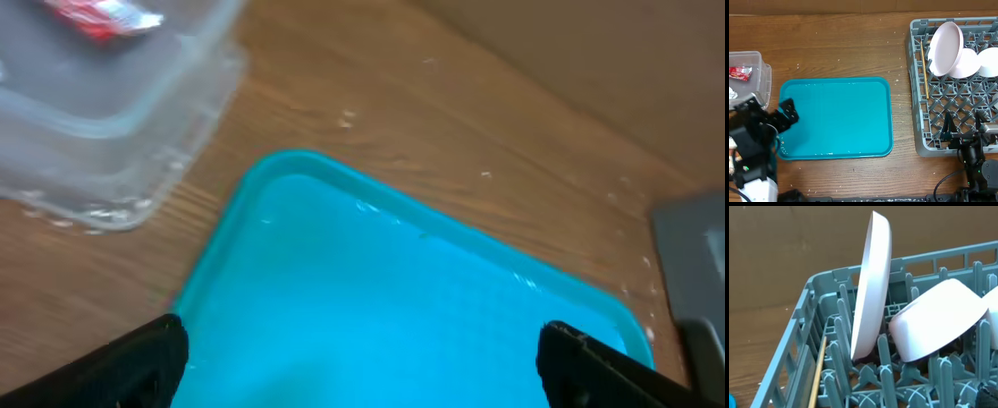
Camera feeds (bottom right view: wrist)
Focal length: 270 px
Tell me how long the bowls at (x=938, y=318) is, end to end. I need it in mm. Best guess, 102 millimetres.
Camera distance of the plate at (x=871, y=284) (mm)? Estimated at 259 millimetres.
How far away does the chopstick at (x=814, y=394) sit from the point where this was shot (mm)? 331 millimetres from the camera.
